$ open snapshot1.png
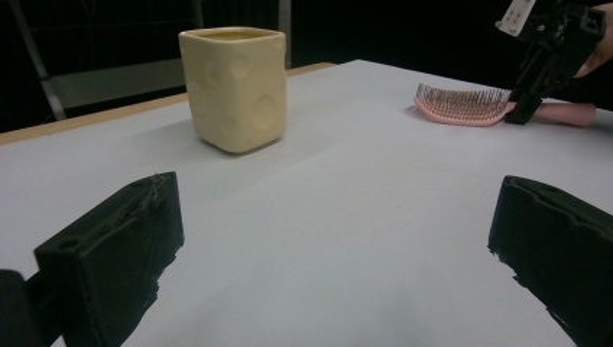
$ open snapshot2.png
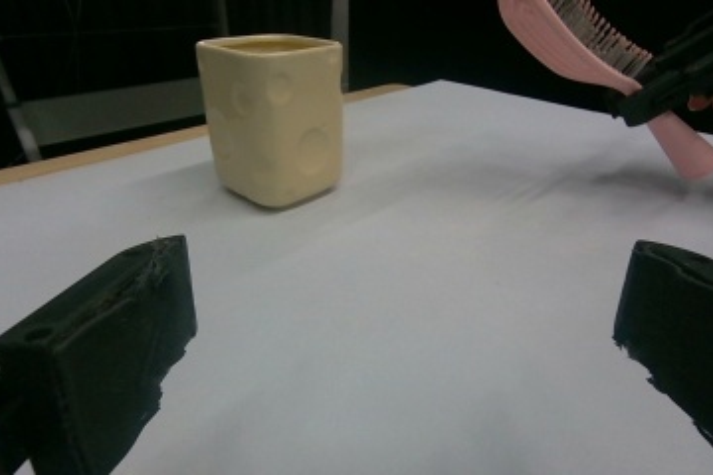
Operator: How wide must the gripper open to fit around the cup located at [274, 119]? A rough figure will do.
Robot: 0.10 m.
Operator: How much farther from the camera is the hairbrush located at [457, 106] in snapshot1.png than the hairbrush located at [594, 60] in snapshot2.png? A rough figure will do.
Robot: 0.12 m.
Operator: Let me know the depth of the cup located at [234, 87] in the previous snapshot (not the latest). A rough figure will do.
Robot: 0.28 m.
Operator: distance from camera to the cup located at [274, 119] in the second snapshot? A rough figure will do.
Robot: 0.28 m.
